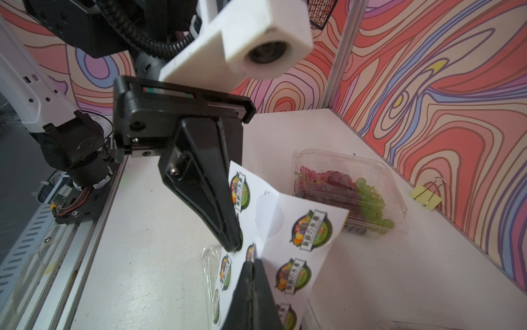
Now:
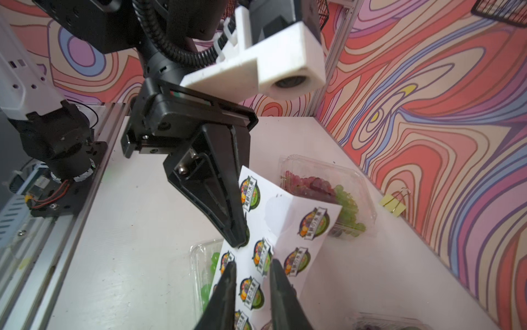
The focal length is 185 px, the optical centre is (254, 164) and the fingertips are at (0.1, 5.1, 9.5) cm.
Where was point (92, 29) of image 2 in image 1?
[81, 34]
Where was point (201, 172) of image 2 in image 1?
[193, 172]
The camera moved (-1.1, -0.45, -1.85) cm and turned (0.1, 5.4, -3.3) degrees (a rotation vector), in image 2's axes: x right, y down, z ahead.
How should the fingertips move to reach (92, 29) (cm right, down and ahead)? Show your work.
In image 1: (81, 34)
Lens distortion: small
With the camera's turn undone = (81, 34) rotated by (-0.1, -5.4, 3.3) degrees = (54, 10)
Disparity in x = 54 - 92 = -38 px
Pixels from centre = 54 - 254 = -200 px
Depth = (focal length × move right - pixels from centre × move ahead) / disparity = (185 × (-1.1) - (-200) × (-1.85)) / (-38) = (-203.5 - 370) / (-38) = -573.5 / (-38) = 15.1 cm
Right of the camera ≈ -13.3 cm
Down from the camera ≈ -10.4 cm
From the fingertips = (right, down, depth) - fingertips = (-13.3, -10.4, 15.1) - (0.1, 5.1, 9.5) = (-13.4, -15.5, 5.6) cm
Between the fingers? no
